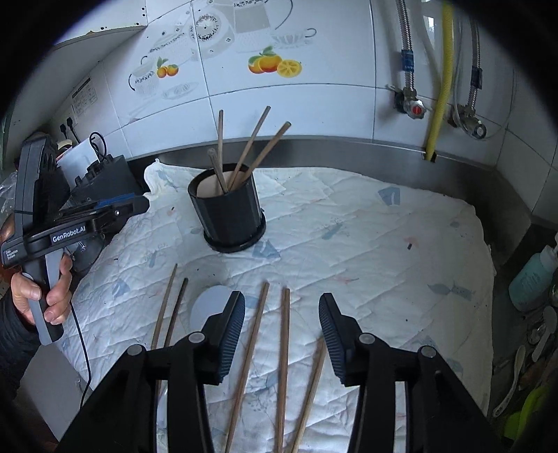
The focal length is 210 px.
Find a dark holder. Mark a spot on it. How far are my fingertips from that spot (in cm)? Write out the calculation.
Where the fingertips would meet: at (282, 299), depth ~ 12.9 cm
Dark holder: at (233, 221), depth ~ 31.3 cm
Forward = object depth - fingertip depth = 31.3 - 12.9 = 18.4 cm
Right of the fingertips ~ -7.1 cm
Down from the fingertips ~ -6.5 cm
Distance = sqrt(forward**2 + right**2 + down**2) = sqrt(18.4**2 + (-7.1)**2 + (-6.5)**2) = 20.8 cm
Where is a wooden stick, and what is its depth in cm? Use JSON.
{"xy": [243, 379], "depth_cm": 20.4}
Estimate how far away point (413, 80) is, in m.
0.23
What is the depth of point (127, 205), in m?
0.17
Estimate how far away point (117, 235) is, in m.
0.43
